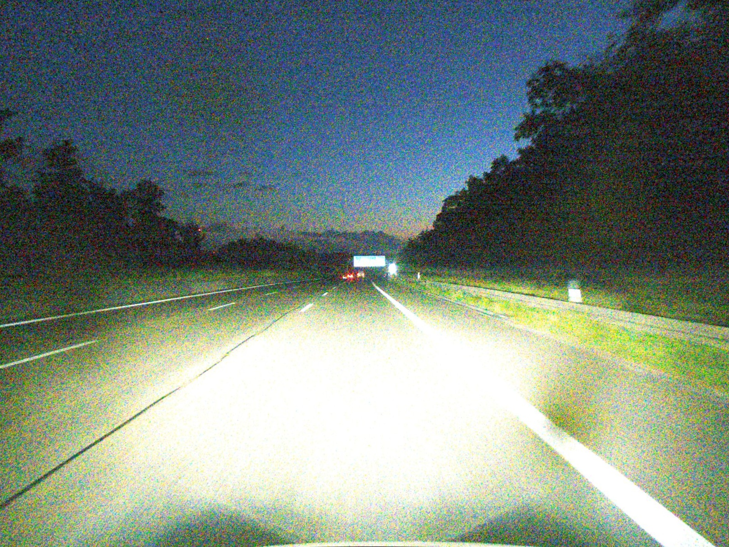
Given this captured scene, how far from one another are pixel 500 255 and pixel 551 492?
1451 inches

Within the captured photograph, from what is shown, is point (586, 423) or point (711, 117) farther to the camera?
point (711, 117)

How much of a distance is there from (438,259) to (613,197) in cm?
4972

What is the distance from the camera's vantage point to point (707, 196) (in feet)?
59.1

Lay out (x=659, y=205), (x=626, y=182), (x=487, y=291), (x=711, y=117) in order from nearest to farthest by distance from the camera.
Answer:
(x=659, y=205) → (x=626, y=182) → (x=711, y=117) → (x=487, y=291)

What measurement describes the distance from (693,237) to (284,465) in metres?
15.9

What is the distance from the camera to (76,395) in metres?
9.18

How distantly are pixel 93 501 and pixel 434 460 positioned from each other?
262 centimetres

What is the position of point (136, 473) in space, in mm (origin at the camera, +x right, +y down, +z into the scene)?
(-1732, 1454, 5619)

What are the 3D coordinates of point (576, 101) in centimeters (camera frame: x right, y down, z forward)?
(1129, -874, 3915)

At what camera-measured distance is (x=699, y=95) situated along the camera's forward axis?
28585mm

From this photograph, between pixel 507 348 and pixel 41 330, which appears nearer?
pixel 507 348

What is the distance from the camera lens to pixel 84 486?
5.26 metres

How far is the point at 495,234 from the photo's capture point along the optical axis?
1691 inches

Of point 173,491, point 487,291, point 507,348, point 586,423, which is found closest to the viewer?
point 173,491

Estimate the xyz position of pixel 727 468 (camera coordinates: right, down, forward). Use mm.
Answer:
(2909, 1487, 5883)

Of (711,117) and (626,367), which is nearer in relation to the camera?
(626,367)

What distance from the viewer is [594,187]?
25.8 meters

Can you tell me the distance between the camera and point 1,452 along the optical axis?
251 inches

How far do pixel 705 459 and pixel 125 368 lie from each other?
8.50 metres

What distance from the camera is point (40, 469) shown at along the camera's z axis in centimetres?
573

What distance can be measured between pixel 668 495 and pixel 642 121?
2341 cm

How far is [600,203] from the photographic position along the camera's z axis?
82.8 feet
